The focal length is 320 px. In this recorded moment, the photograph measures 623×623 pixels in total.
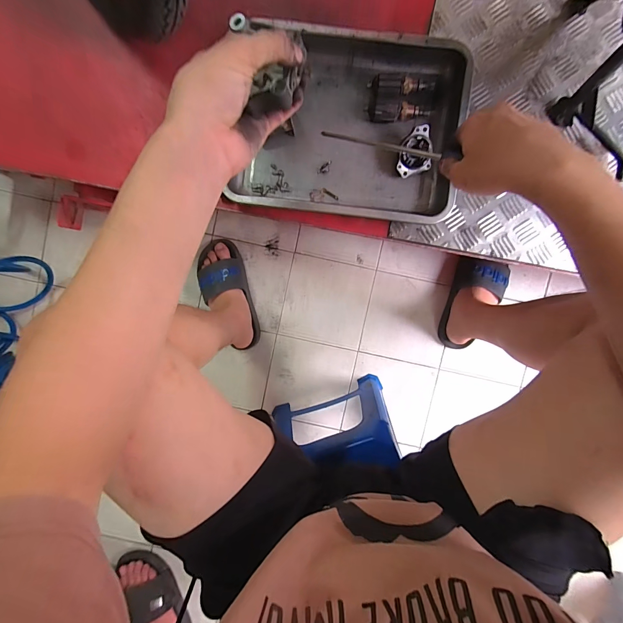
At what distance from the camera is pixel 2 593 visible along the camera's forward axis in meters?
0.16

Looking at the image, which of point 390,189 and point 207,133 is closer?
point 207,133

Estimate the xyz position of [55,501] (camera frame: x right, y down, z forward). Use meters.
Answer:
(-0.152, 0.113, 0.191)

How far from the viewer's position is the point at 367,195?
57.4 cm

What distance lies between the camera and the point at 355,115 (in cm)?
56.3

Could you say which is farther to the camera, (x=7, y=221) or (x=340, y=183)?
(x=7, y=221)

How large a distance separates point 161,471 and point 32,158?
0.66m

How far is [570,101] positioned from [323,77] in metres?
0.41

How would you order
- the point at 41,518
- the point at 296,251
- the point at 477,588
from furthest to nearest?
the point at 296,251, the point at 477,588, the point at 41,518

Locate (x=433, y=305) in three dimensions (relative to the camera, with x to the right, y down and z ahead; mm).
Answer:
(292, -14, 766)

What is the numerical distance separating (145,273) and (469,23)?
69.0 cm

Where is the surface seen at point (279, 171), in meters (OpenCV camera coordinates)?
(-0.058, -0.250, 0.574)

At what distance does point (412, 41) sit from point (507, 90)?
18.8 cm

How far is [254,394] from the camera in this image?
791 mm

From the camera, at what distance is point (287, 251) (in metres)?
0.77

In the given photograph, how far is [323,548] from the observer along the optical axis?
0.30 m

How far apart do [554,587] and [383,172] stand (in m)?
0.61

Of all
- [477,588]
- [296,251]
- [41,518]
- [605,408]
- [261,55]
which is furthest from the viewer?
[296,251]

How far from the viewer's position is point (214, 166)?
0.23 metres

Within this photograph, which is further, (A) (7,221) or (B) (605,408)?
(A) (7,221)

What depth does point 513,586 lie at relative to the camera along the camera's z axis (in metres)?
0.24

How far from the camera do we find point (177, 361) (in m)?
0.31

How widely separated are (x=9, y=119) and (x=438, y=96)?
0.75 m
